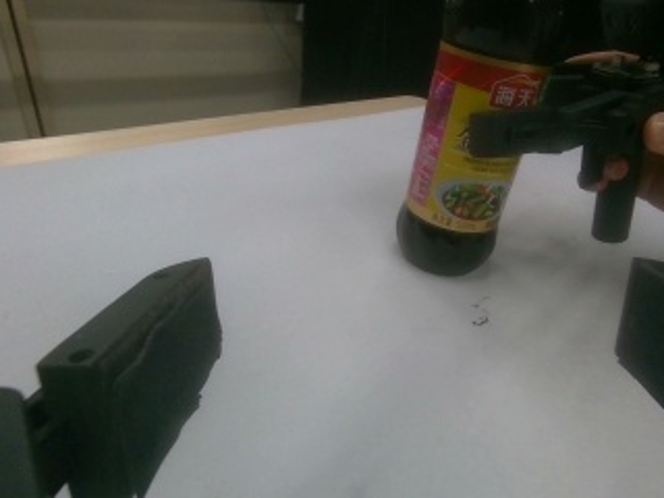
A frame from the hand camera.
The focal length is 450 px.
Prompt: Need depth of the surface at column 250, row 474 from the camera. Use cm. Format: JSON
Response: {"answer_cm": 16.7}

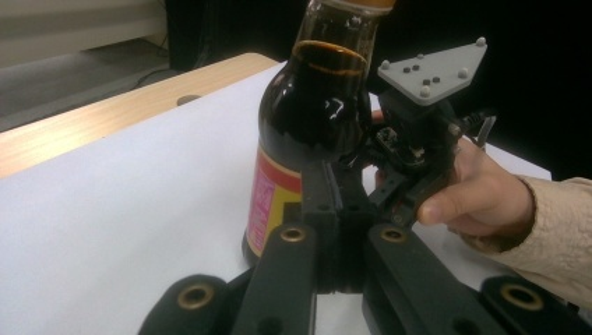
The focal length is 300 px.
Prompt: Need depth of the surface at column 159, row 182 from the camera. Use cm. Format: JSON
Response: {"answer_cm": 31.4}

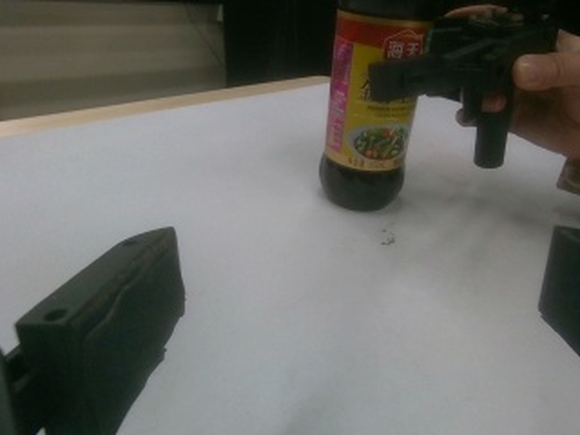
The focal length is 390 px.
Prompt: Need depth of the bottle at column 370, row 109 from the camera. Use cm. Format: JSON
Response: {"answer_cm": 24.9}

